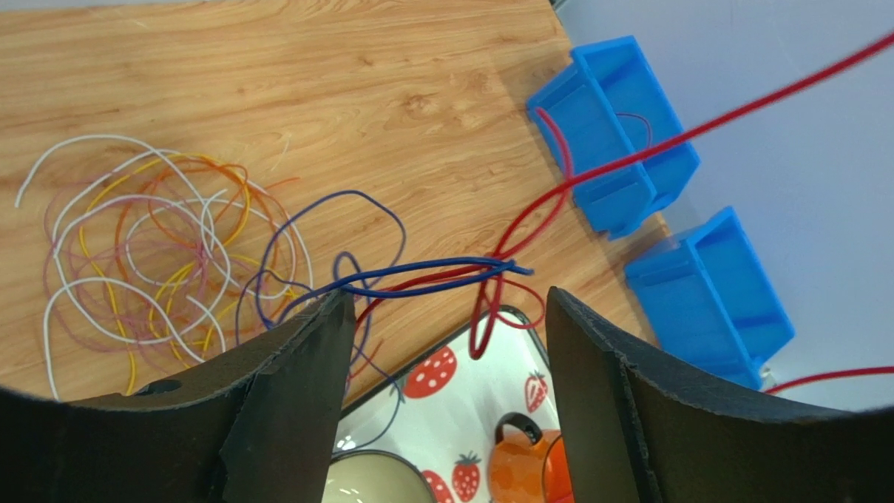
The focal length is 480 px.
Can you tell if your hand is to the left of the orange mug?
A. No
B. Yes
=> B
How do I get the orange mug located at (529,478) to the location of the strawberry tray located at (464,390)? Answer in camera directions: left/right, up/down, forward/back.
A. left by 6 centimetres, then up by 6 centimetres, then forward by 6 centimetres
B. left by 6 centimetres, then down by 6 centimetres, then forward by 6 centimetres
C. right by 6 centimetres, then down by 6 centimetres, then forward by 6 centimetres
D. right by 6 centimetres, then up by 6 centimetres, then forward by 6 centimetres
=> A
